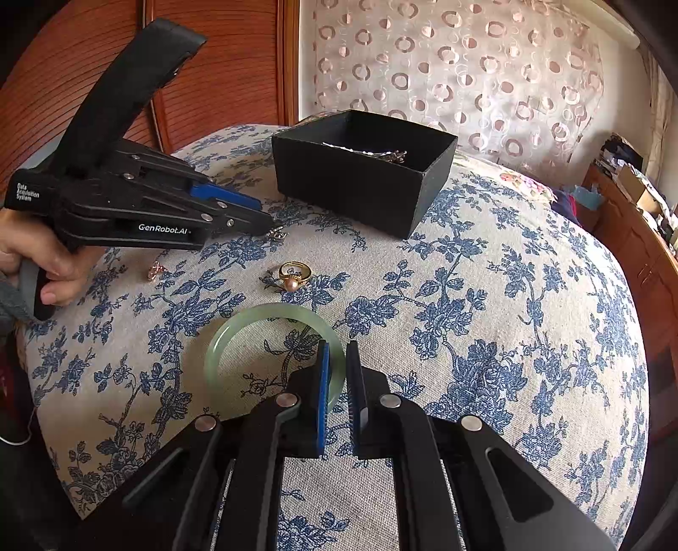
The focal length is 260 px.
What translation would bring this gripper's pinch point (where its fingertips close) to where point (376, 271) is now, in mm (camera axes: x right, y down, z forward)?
(24, -46, 39)

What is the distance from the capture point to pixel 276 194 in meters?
0.23

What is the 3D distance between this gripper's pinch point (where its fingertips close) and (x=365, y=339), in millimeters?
18

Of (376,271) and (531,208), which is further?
(531,208)

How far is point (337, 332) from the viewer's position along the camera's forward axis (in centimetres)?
13.9

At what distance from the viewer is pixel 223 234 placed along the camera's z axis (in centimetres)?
18.9

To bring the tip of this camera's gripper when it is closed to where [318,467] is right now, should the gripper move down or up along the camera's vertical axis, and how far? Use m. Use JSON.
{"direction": "down", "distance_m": 0.043}

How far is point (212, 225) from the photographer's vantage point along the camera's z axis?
122mm

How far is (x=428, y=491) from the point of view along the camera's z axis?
0.04m

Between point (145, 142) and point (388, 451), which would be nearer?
point (388, 451)

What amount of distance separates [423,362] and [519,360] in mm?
66

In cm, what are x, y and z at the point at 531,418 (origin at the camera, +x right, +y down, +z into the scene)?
(10.8, 7.4, 10.2)

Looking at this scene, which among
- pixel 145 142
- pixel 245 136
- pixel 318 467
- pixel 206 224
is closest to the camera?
pixel 318 467

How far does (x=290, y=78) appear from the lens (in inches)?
40.38

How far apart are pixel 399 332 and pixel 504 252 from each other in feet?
0.42

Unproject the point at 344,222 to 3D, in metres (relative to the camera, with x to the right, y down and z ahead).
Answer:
(0.005, -0.049, 0.199)

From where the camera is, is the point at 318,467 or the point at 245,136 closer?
the point at 318,467

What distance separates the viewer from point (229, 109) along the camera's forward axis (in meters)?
0.85

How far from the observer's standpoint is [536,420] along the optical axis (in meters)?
0.10

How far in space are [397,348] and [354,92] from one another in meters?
2.24

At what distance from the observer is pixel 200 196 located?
0.16 metres

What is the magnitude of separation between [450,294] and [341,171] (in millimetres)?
113

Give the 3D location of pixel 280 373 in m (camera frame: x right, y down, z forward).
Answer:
(-0.028, 0.043, 0.123)

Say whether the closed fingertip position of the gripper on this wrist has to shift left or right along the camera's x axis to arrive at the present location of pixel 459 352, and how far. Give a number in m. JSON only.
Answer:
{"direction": "right", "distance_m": 0.067}

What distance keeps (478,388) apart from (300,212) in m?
0.18

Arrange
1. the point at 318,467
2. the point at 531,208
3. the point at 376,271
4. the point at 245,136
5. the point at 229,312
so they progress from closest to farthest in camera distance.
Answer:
the point at 318,467
the point at 229,312
the point at 376,271
the point at 531,208
the point at 245,136

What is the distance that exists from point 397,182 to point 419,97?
6.545ft
